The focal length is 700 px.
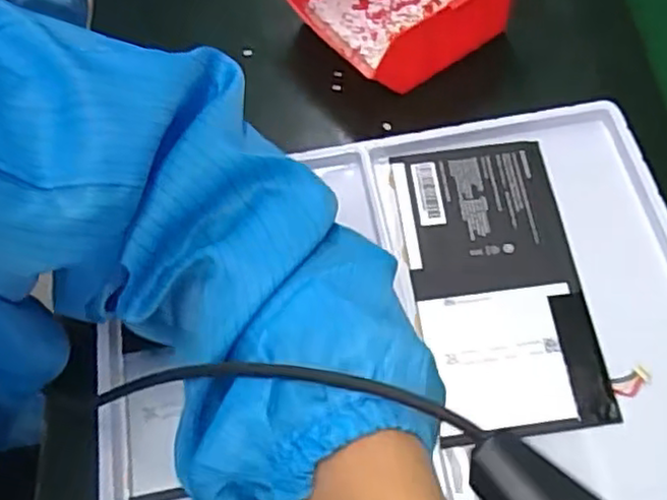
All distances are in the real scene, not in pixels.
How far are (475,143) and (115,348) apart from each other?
0.783 ft

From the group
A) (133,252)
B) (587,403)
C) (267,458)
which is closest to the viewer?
(267,458)

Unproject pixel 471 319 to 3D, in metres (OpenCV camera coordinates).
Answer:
(0.074, 0.037, 0.375)

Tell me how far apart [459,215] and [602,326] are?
10.0 cm

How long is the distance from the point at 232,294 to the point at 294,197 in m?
0.05

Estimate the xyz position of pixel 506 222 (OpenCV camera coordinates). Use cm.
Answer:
(10.0, -1.6, 40.1)

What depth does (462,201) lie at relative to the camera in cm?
40.9

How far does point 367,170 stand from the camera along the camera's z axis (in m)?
0.43

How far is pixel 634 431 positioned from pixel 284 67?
1.115ft

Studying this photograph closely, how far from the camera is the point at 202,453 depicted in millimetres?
251

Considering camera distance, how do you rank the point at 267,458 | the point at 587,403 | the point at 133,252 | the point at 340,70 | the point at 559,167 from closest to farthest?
the point at 267,458, the point at 133,252, the point at 587,403, the point at 559,167, the point at 340,70

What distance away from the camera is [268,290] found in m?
0.28

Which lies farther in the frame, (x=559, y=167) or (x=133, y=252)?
(x=559, y=167)

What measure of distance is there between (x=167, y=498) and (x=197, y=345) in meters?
0.09

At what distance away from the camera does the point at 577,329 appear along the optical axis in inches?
14.56

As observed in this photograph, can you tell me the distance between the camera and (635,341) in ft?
1.19

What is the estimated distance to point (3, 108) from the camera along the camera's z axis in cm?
25.6

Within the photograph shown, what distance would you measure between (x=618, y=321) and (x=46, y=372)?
0.30 metres

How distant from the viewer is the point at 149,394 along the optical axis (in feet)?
1.21

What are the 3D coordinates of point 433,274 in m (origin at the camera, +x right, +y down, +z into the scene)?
(0.056, 0.014, 0.389)

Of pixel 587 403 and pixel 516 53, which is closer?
pixel 587 403

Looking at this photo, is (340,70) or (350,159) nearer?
(350,159)

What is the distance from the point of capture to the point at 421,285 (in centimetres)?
38.8
